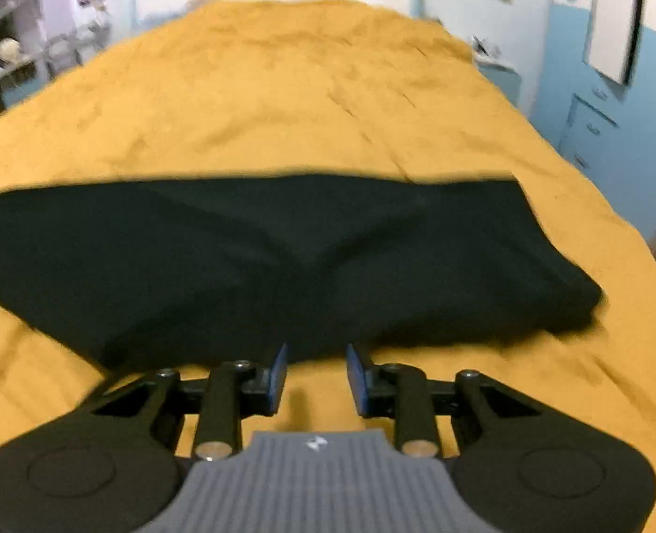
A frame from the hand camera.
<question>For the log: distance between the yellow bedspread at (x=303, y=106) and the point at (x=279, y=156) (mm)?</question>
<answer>184</answer>
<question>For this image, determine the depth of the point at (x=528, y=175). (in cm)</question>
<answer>37.6</answer>
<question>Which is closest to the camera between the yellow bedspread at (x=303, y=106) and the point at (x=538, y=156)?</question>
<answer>point at (x=538, y=156)</answer>
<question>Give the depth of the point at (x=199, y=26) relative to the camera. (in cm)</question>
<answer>108.9</answer>
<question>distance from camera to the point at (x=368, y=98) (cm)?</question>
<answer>58.2</answer>
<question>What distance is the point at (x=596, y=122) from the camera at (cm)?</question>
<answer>110.4</answer>
